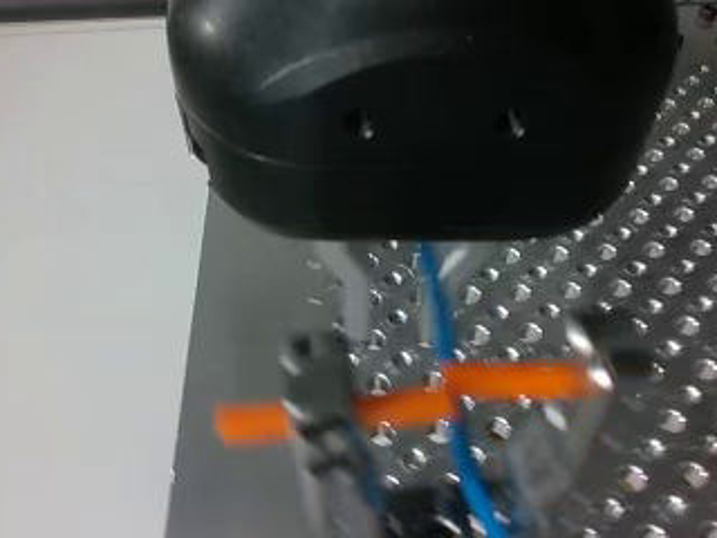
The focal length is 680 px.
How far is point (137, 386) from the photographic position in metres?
0.27

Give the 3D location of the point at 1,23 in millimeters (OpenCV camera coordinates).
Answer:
(-260, -178, 498)

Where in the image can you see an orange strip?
(404, 404)

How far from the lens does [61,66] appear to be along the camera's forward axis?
0.44 meters

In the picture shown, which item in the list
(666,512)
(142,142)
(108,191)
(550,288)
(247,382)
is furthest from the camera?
(142,142)

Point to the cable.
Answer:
(440, 326)

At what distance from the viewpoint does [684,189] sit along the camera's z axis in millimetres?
315

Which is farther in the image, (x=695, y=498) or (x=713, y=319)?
(x=713, y=319)

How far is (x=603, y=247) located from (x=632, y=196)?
3.6 cm

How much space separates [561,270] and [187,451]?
0.540ft

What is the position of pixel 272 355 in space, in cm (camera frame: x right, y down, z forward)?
(-3.3, 3.3, 25.8)

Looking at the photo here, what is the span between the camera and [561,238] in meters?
0.29

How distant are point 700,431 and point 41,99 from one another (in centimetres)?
39.0

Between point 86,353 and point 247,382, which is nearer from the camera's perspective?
point 247,382

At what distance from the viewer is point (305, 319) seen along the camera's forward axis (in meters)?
0.27

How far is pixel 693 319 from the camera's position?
267mm

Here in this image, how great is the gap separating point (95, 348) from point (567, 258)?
0.20 meters

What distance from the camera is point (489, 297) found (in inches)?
10.83

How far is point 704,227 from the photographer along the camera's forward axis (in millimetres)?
299
